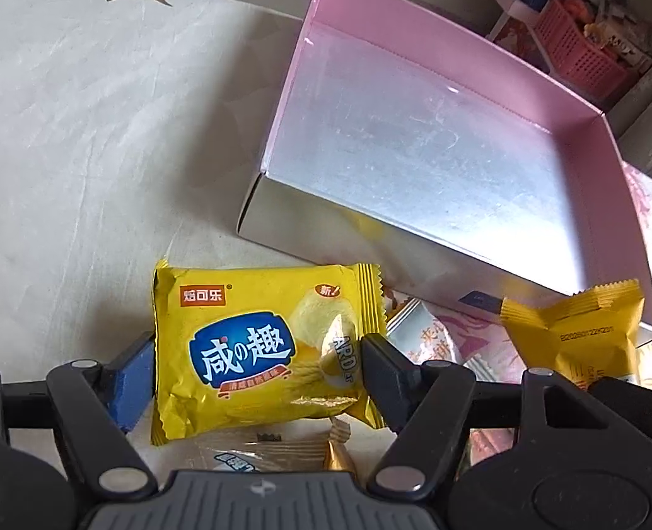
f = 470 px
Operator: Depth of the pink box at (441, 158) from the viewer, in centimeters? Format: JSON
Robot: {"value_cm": 28.2}
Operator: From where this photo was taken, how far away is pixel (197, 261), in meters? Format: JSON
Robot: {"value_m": 0.194}
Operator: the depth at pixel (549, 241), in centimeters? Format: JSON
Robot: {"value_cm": 28.8}
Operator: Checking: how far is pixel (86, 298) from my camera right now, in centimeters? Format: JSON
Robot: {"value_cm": 16.9}
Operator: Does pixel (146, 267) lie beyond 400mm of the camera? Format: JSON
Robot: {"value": false}
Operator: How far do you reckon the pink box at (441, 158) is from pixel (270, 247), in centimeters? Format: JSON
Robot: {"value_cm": 13.6}
